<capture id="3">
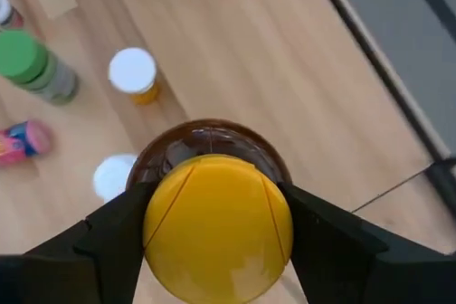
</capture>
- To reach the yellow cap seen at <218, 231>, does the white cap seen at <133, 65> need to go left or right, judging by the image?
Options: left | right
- right
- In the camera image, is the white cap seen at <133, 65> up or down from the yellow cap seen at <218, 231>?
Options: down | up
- up
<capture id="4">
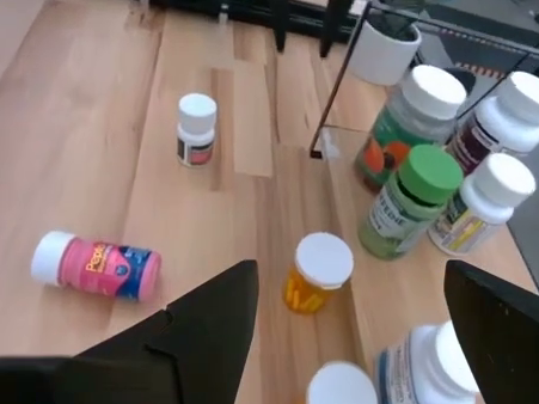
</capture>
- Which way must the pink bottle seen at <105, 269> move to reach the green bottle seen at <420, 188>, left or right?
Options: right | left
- right
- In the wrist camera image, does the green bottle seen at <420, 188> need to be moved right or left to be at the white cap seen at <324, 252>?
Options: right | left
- left
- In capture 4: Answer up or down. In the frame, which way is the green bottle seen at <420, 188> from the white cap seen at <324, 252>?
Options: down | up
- up
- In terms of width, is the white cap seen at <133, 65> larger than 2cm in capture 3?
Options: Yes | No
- Yes
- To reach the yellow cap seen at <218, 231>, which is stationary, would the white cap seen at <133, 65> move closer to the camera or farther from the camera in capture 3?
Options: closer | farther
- closer
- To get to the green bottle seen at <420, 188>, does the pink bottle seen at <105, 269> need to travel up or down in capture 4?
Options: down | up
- up
